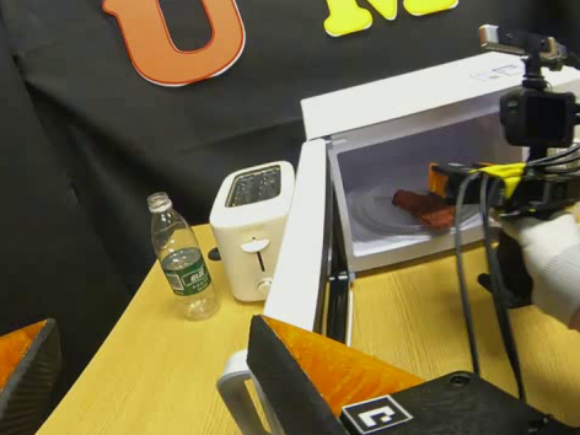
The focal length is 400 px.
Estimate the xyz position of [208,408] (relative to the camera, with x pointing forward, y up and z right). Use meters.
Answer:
(0.406, -0.256, -0.073)

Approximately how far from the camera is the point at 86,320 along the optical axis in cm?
84.3

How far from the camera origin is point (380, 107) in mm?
506

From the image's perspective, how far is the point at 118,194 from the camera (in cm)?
86.2

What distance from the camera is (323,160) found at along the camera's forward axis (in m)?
0.401

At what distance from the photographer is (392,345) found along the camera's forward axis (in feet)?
1.467

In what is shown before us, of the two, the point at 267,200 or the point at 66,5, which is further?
the point at 66,5

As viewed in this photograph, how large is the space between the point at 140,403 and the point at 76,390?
102 mm

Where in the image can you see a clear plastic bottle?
[182, 270]

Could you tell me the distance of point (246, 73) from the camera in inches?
30.82

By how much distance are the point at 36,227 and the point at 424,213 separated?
2.451 feet

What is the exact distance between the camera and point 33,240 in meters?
0.703

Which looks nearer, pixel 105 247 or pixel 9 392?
pixel 9 392

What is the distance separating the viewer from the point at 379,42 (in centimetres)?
78.5

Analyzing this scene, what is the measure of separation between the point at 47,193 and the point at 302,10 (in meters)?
0.730

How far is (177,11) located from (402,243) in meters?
0.675

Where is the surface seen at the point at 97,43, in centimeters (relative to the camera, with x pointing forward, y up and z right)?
(68.6, 42.2, -39.5)

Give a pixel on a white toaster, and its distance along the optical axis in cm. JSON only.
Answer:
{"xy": [250, 231], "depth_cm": 50.3}

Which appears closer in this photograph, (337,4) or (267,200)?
(267,200)
